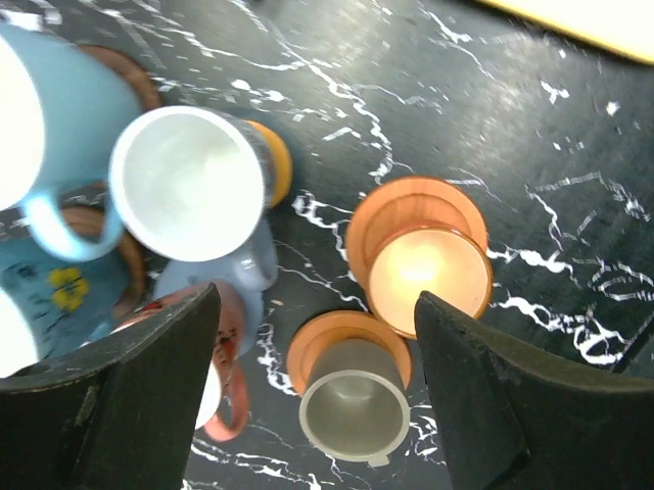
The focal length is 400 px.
Question: How far does the arm still need to advance before the fingertips are even with the light blue cup at column 66, row 107?
A. 4.8 cm B. 7.3 cm
Answer: B.

Question: gripper to the light blue cup at column 66, row 107: go left or go right?
A. right B. left
Answer: B.

Question: Ignoring left-right and up-down, how far ahead of the fingers along the tool axis is the orange coaster at column 328, row 329?
A. 3.9 cm B. 5.6 cm
Answer: B.

